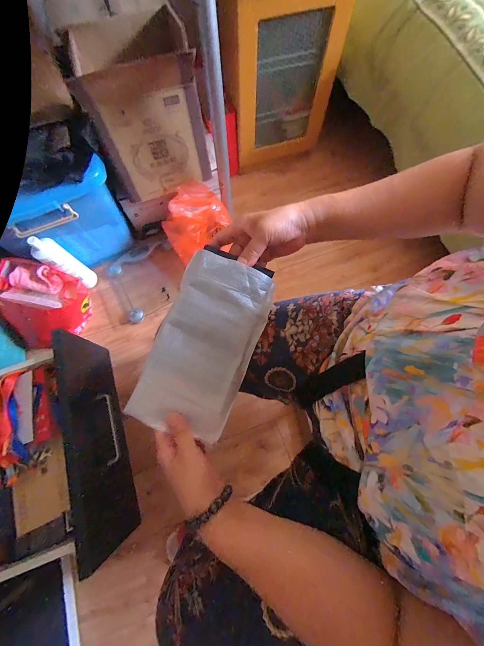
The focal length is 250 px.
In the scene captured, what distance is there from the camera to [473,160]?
284 mm

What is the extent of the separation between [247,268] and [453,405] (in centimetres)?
25.0

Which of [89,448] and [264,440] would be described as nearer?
[89,448]

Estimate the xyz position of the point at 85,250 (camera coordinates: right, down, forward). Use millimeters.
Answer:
(-532, -246, 856)

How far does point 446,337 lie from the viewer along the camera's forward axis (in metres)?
0.203

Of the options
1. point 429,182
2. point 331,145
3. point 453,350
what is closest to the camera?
point 453,350

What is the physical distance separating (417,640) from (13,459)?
569mm

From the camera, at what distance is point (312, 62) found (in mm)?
810

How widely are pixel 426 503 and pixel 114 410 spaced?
51.8cm

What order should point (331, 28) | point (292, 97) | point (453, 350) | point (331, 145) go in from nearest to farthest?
point (453, 350) → point (331, 28) → point (292, 97) → point (331, 145)

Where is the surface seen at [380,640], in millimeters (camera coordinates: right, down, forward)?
(119, 273, 216)

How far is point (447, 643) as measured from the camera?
0.216m

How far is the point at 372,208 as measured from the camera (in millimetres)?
326

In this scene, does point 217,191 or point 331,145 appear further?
point 331,145

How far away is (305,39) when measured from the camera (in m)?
0.754

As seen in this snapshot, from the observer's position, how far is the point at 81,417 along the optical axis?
18.63 inches

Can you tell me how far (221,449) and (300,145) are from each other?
1187mm

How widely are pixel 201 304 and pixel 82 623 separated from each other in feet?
2.808

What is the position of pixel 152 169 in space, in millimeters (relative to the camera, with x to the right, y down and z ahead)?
(-267, -457, 751)

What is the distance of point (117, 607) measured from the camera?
59.9cm

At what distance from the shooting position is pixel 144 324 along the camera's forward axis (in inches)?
34.43

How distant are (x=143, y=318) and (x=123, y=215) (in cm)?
35.4

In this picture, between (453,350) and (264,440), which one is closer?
(453,350)
